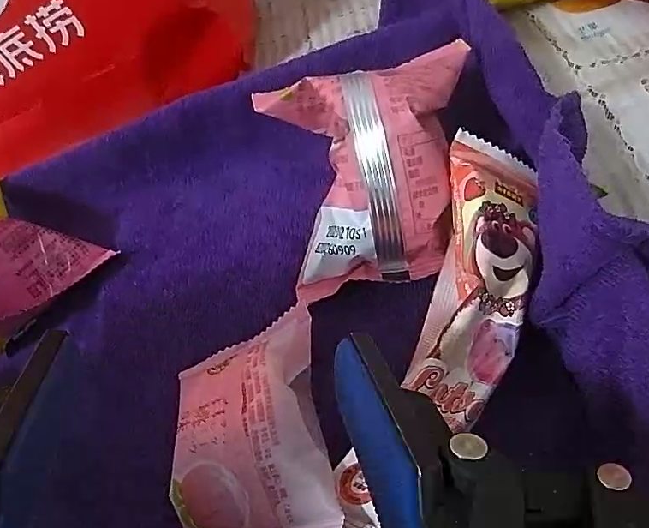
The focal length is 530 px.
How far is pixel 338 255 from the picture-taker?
0.166m

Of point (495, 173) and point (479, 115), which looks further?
point (479, 115)

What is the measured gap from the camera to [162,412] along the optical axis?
0.583 feet

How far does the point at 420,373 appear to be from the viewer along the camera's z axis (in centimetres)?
13.4

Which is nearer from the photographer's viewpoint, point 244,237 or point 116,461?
point 116,461

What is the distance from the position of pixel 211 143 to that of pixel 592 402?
0.193m

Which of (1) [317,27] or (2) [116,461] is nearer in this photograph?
(2) [116,461]

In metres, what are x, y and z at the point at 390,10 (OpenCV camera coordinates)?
(0.035, -0.115, 0.224)

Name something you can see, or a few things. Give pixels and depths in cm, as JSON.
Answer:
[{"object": "pink bear packet", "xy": [480, 275], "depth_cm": 13.3}, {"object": "pale pink packet", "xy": [249, 447], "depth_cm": 13.8}]

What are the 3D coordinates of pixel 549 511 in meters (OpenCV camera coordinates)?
(0.039, 0.041, 0.075)

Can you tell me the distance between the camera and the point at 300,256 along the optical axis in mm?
197

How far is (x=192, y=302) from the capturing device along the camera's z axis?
0.665 ft

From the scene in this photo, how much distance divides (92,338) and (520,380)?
0.169m

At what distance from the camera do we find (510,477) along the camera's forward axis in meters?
0.078

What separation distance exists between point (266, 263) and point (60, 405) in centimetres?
11.5

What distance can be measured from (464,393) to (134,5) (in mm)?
232

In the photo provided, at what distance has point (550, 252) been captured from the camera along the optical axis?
0.438ft

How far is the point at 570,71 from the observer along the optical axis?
0.208m
